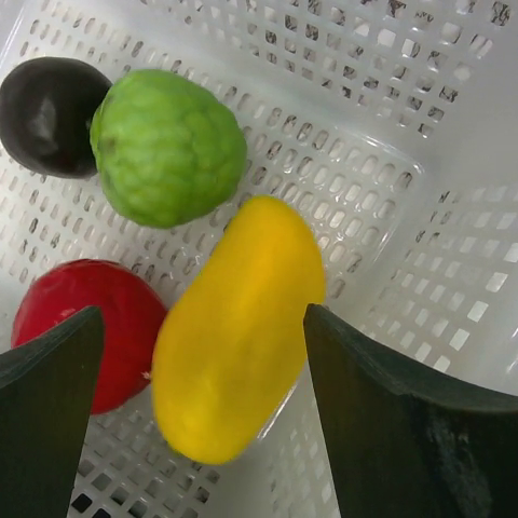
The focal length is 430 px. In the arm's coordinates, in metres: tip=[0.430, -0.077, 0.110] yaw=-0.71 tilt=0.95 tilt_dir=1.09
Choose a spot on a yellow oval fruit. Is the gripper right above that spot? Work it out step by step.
Yellow oval fruit: pixel (231, 351)
Spot straight below the gripper: (216, 314)
Offset right in the picture ≈ 0.006 m
Offset up in the picture ≈ -0.015 m
Picture right, in the arm's axes = (cos(yaw), sin(yaw)) = (cos(-0.71), sin(-0.71)) = (0.758, -0.652)
Picture up, in the arm's axes = (-sin(yaw), cos(yaw)) = (0.652, 0.758)
Move = offset right × picture right + offset up × picture up = 0.006 × (0.758, -0.652) + (-0.015) × (0.652, 0.758) = (-0.005, -0.015) m
Goal = tip + move = (0.430, -0.077) + (-0.005, -0.015) = (0.425, -0.092) m
Length of the move = √((-0.005)² + (-0.015)²) = 0.016 m
Lined up (within 0.02 m)? 0.016 < 0.02, so yes
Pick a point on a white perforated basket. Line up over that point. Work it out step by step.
White perforated basket: pixel (404, 121)
Spot straight below the gripper: (216, 314)
Offset right in the picture ≈ 0.075 m
Offset up in the picture ≈ 0.084 m
Picture right, in the arm's axes = (cos(yaw), sin(yaw)) = (cos(-0.71), sin(-0.71)) = (0.758, -0.652)
Picture up, in the arm's axes = (-sin(yaw), cos(yaw)) = (0.652, 0.758)
Move = offset right × picture right + offset up × picture up = 0.075 × (0.758, -0.652) + 0.084 × (0.652, 0.758) = (0.112, 0.015) m
Goal = tip + move = (0.430, -0.077) + (0.112, 0.015) = (0.542, -0.062) m
Length of the move = √(0.112² + 0.015²) = 0.113 m
Already lined up (within 0.02 m)? 0.113 ≥ 0.02, so no
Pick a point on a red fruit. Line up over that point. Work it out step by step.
Red fruit: pixel (82, 283)
Spot straight below the gripper: (216, 314)
Offset right in the picture ≈ -0.064 m
Offset up in the picture ≈ 0.012 m
Picture right, in the arm's axes = (cos(yaw), sin(yaw)) = (cos(-0.71), sin(-0.71)) = (0.758, -0.652)
Picture up, in the arm's axes = (-sin(yaw), cos(yaw)) = (0.652, 0.758)
Move = offset right × picture right + offset up × picture up = -0.064 × (0.758, -0.652) + 0.012 × (0.652, 0.758) = (-0.041, 0.051) m
Goal = tip + move = (0.430, -0.077) + (-0.041, 0.051) = (0.389, -0.026) m
Length of the move = √((-0.041)² + 0.051²) = 0.065 m
Already lined up (within 0.02 m)? 0.065 ≥ 0.02, so no
